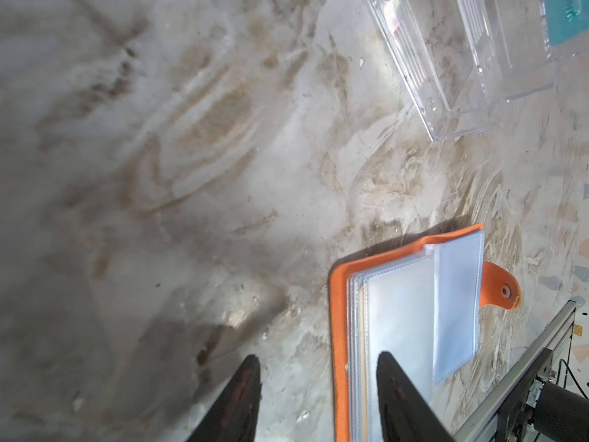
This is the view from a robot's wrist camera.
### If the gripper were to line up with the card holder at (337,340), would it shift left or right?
right

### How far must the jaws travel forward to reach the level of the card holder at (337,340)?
28 mm

